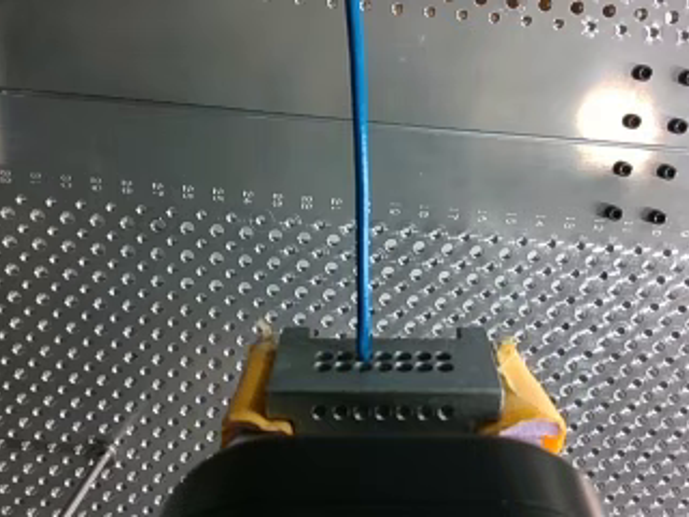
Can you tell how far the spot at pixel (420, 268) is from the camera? Roughly 450 mm
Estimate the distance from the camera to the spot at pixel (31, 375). Roughly 482 mm
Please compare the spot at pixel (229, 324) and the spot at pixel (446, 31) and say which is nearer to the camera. The spot at pixel (446, 31)
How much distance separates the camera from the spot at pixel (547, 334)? Roughly 463 mm
